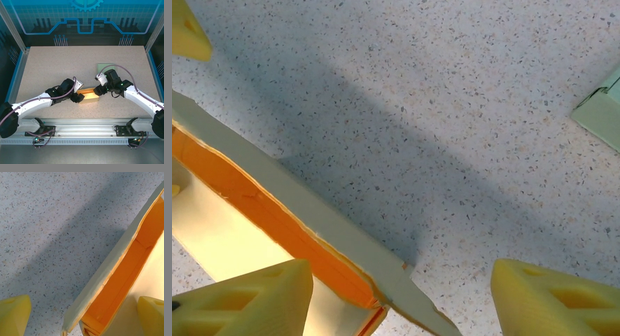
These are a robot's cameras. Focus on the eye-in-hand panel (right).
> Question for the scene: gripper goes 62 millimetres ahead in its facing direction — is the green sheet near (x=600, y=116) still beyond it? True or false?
True.
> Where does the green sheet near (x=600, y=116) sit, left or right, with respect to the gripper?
Right.
